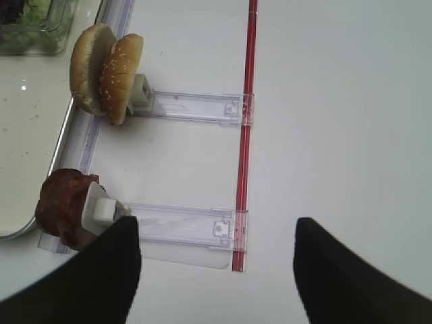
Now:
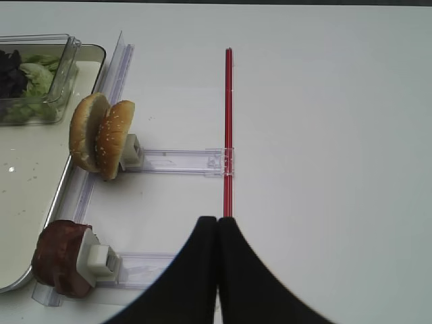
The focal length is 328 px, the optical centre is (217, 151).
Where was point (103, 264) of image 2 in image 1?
[110, 219]
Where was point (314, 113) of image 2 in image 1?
[349, 56]
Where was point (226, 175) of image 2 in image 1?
[243, 125]
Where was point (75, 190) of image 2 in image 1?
[80, 132]
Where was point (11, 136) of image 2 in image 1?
[9, 67]
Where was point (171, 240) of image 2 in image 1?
[181, 193]
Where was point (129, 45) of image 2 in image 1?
out of view
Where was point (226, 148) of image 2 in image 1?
[245, 94]
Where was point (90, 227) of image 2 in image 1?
[97, 177]
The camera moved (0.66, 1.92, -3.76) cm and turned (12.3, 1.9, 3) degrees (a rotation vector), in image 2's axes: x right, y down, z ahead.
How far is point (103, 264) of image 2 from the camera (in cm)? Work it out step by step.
Same point in image 1: (110, 219)
Lens distortion: small
Corrected for the turn = (110, 219) rotated by (-12.3, -1.9, -3) degrees = (95, 305)
Disparity in y = 305 - 264 = 41 px
Pixels from centre = 305 - 151 = 154 px
Depth = (focal length · move down - pixels from centre · move ahead) / disparity = (328 · 1.92 - 154 · (-3.76)) / 41 = (629.76 - (-579.04)) / 41 = 1208.8 / 41 = 29.5 cm
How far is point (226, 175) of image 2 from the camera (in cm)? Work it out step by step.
Same point in image 1: (243, 125)
Lens distortion: small
Corrected for the turn = (243, 125) rotated by (-12.3, -1.9, -3) degrees = (233, 195)
Disparity in y = 195 - 175 = 20 px
Pixels from centre = 195 - 151 = 44 px
Depth = (focal length · move down - pixels from centre · move ahead) / disparity = (328 · 1.92 - 44 · (-3.76)) / 20 = (629.76 - (-165.44)) / 20 = 795.2 / 20 = 39.8 cm
